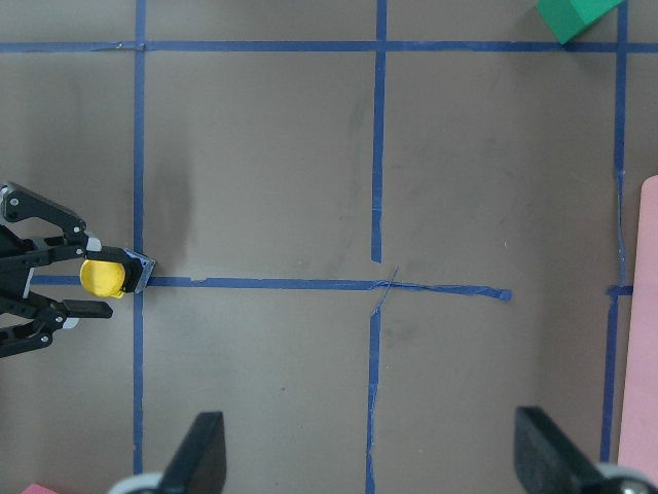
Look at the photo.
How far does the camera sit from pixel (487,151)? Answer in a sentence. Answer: The camera is separated from pixel (487,151) by 46.9 cm.
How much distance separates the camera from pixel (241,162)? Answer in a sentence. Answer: The estimated depth of pixel (241,162) from the camera is 47.7 cm.
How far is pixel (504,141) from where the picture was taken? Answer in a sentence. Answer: Pixel (504,141) has a depth from the camera of 46.8 cm.
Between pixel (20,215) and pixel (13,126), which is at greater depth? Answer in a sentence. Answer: From the camera's viewpoint, the farther of pixel (20,215) and pixel (13,126) is pixel (13,126).
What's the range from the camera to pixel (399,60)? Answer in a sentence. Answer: Measured from the camera, pixel (399,60) is 46.7 cm away.
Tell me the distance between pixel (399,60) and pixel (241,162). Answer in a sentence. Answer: The direct distance between pixel (399,60) and pixel (241,162) works out to 18.5 cm.
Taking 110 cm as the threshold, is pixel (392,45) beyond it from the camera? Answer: nope
